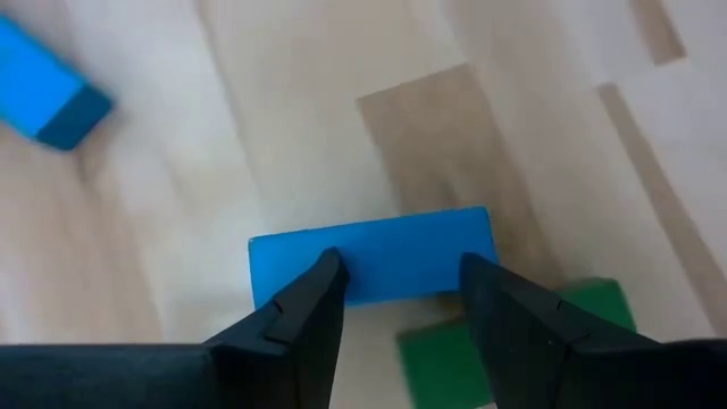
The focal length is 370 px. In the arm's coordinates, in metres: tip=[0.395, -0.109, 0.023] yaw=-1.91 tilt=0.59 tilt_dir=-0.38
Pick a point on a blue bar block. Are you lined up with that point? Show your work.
Blue bar block: pixel (375, 252)
Going straight down, the gripper lands at: (401, 272)
Error right in the image: about -0.008 m
Error up in the image: about 0.006 m
Image right, in the arm's axes = (cos(yaw), sin(yaw)) = (cos(-1.91), sin(-1.91)) = (-0.333, -0.943)
Image up, in the arm's axes = (-sin(yaw), cos(yaw)) = (0.943, -0.333)
Move = error right * image right + error up * image up = -0.008 * (-0.333, -0.943) + 0.006 * (0.943, -0.333) = (0.008, 0.006) m
Target = tip + move = (0.395, -0.109) + (0.008, 0.006) = (0.403, -0.103) m
Length of the move = sqrt(0.008^2 + 0.006^2) = 0.010 m
Lined up (within 0.02 m)? 0.010 < 0.02, so yes
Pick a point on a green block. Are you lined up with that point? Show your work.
Green block: pixel (606, 300)
Going straight down, the gripper lands at: (401, 272)
Error right in the image: about 0.063 m
Error up in the image: about -0.008 m
Image right, in the arm's axes = (cos(yaw), sin(yaw)) = (cos(-1.91), sin(-1.91)) = (-0.333, -0.943)
Image up, in the arm's axes = (-sin(yaw), cos(yaw)) = (0.943, -0.333)
Move = error right * image right + error up * image up = 0.063 * (-0.333, -0.943) + (-0.008) * (0.943, -0.333) = (-0.029, -0.057) m
Target = tip + move = (0.395, -0.109) + (-0.029, -0.057) = (0.366, -0.166) m
Length of the move = sqrt((-0.029)^2 + (-0.057)^2) = 0.064 m
Lined up (within 0.02 m)? 0.064 >= 0.02, so no
